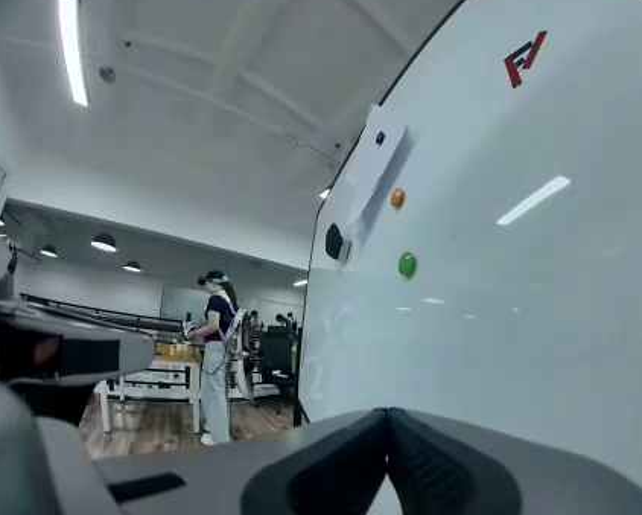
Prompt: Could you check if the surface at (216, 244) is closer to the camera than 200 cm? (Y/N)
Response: N

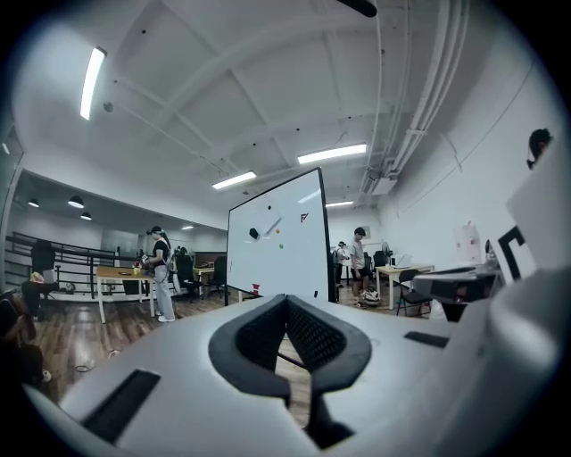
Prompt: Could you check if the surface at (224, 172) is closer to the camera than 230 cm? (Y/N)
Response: N

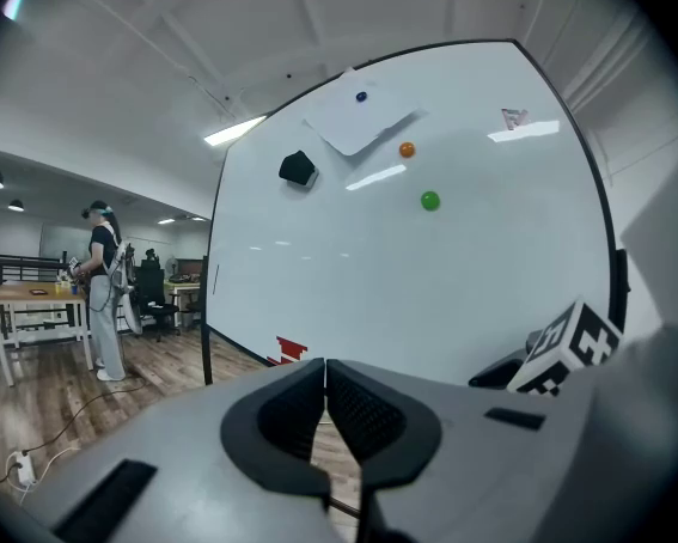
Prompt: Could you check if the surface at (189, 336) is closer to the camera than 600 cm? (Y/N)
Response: Y

